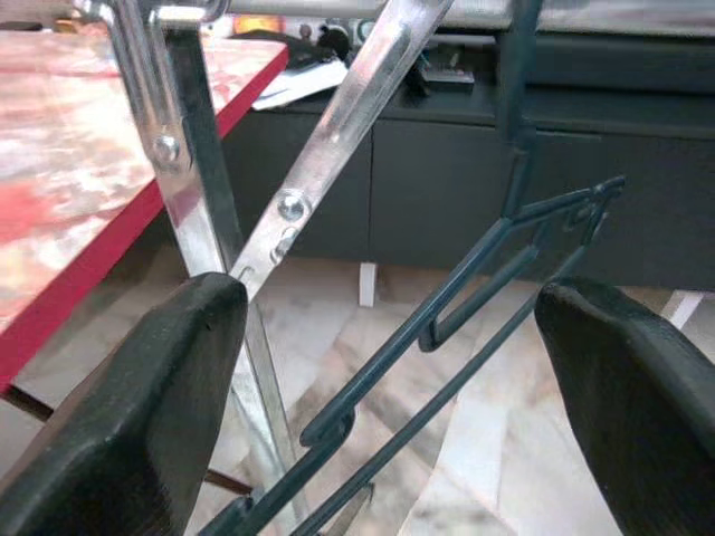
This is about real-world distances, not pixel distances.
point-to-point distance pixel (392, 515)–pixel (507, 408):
31.2 cm
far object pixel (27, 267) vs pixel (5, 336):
pixel (27, 267)
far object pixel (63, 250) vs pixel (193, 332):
pixel (63, 250)
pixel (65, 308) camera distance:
20.6 cm
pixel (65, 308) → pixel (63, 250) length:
2.9 cm
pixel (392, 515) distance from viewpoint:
77.4 cm
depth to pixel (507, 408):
91.5 cm
